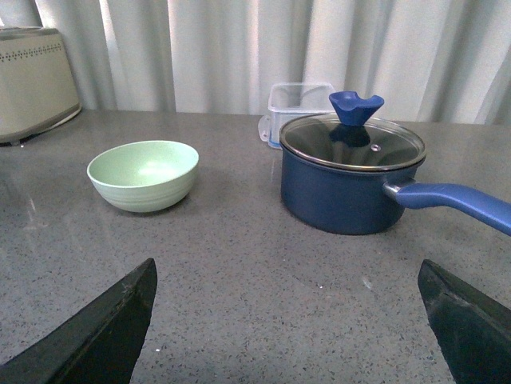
how far is the green bowl at <142, 176> in front of gripper along the direction its pointing
Roughly is fine.
Looks like 33 centimetres.
Tell me if the green bowl at <142, 176> is further right than the fingers. Yes or no?
no
